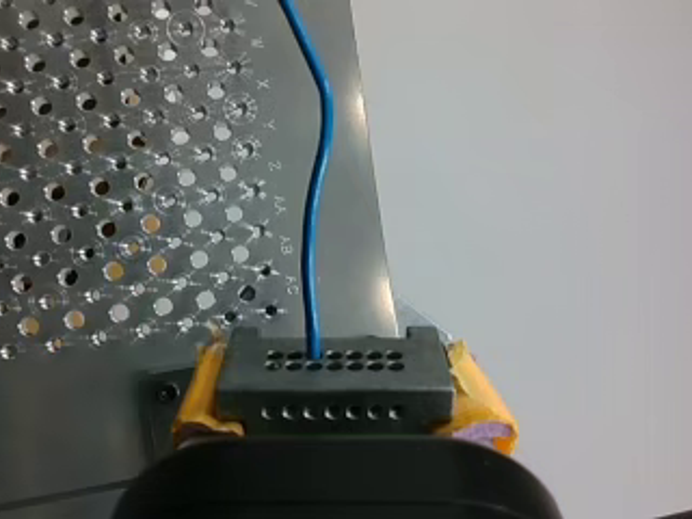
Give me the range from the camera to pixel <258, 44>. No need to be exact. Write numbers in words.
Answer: thirty-two centimetres
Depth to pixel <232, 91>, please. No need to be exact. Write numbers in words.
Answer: thirty-two centimetres
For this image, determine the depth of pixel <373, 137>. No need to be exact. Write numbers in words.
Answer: thirty-four centimetres
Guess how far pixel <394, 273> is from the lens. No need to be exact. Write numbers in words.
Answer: thirty-five centimetres
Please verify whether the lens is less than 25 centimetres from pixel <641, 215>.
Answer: no
